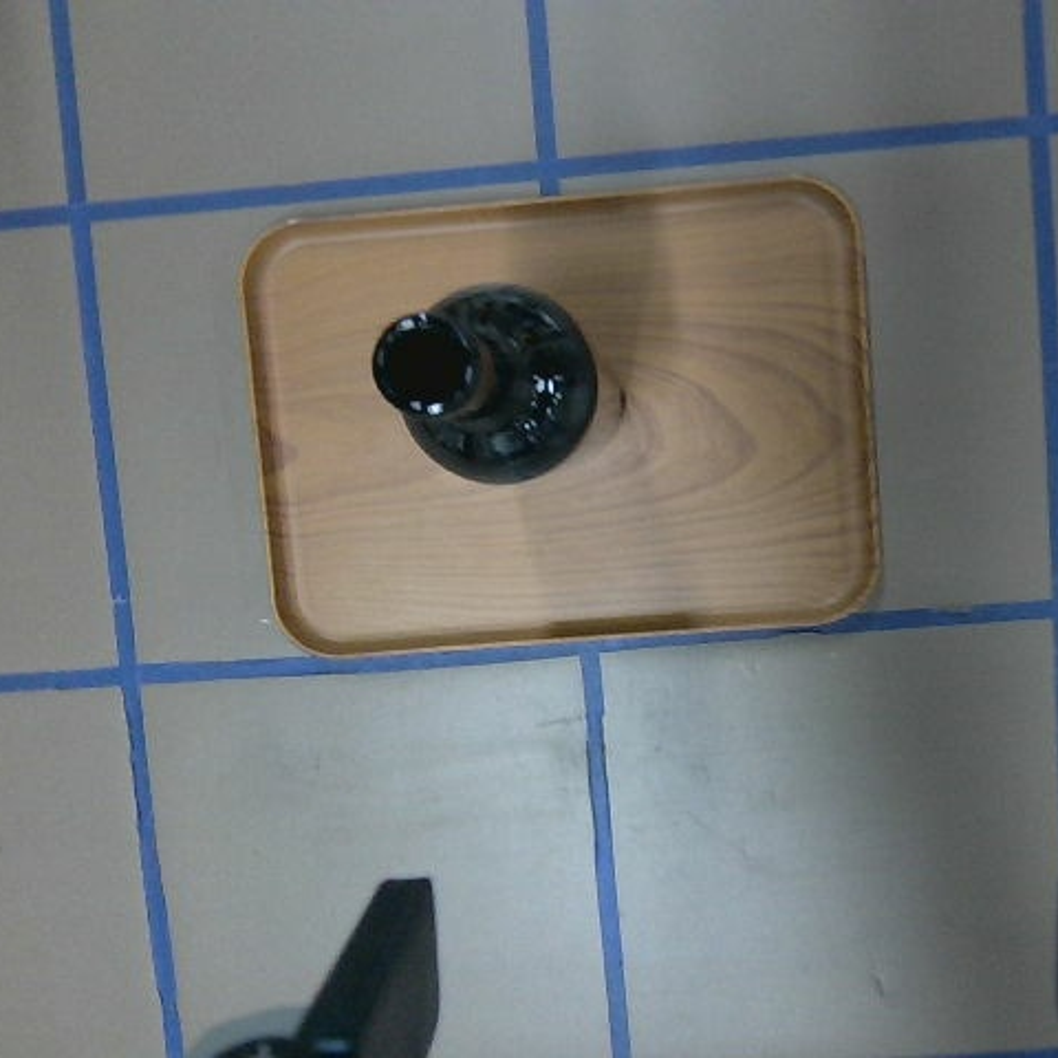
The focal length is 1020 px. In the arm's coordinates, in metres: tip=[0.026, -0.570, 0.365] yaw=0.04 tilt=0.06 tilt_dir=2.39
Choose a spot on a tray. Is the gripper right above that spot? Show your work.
Tray: at (726, 508)
Where the gripper would land: (714, 598)
Error right in the picture: about 0.007 m
Error up in the picture: about 0.047 m
Picture right, in the arm's axes = (cos(yaw), sin(yaw)) = (cos(0.04), sin(0.04)) = (0.999, 0.040)
Picture up, in the arm's axes = (-sin(yaw), cos(yaw)) = (-0.040, 0.999)
Move = error right * picture right + error up * picture up = 0.007 * (0.999, 0.040) + 0.047 * (-0.040, 0.999) = (0.005, 0.047) m
Target = tip + move = (0.026, -0.570) + (0.005, 0.047) = (0.031, -0.523) m
Length of the move = sqrt(0.005^2 + 0.047^2) = 0.047 m
Lined up (within 0.02 m)? 0.047 >= 0.02, so no
